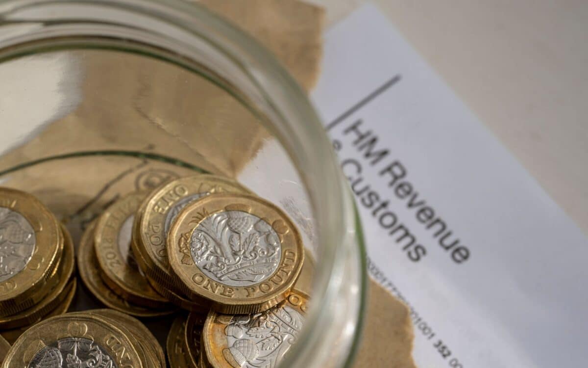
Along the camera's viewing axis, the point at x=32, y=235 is 7.4 in out.
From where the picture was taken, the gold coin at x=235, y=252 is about 7.1 in away.
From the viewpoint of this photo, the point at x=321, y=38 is 9.6 in away.
